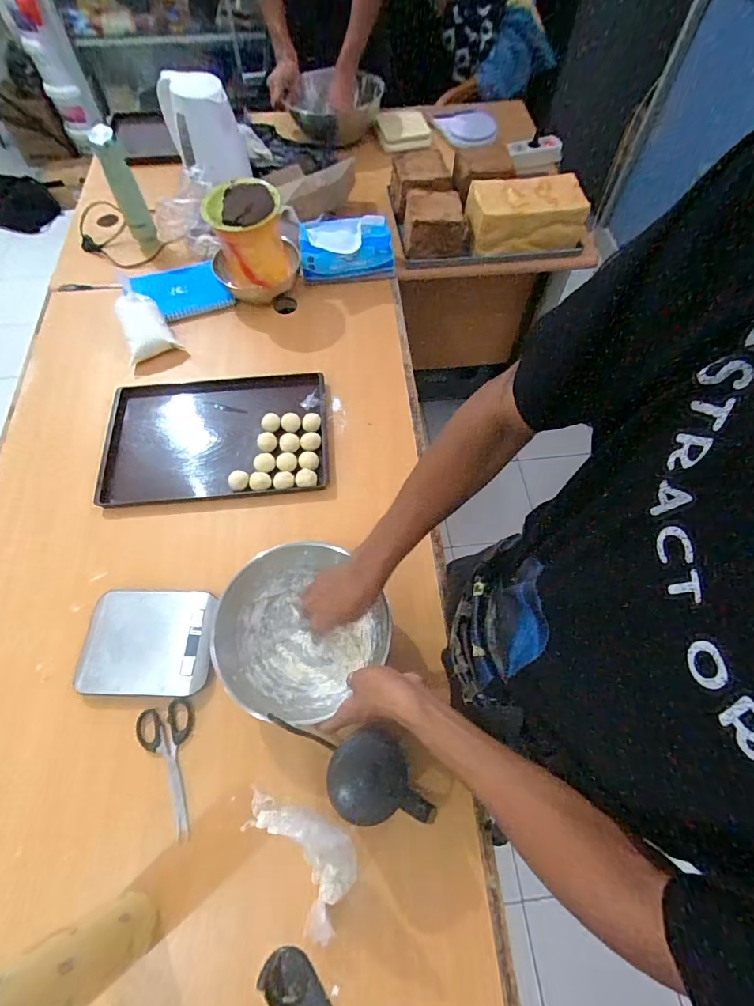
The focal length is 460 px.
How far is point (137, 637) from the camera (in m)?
0.627
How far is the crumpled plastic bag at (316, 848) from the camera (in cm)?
48.5
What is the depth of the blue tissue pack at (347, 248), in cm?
95.5
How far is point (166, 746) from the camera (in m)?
0.572
